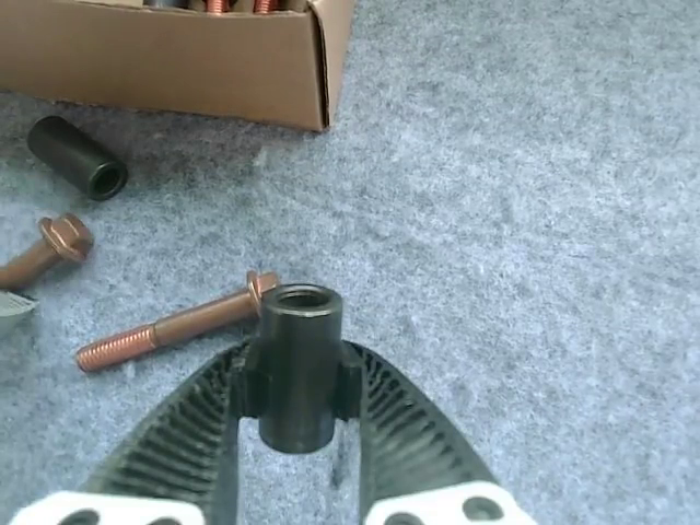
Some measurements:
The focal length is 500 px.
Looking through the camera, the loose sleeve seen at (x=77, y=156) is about 7.2 in away.
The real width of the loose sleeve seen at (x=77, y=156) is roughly 0.7 in.
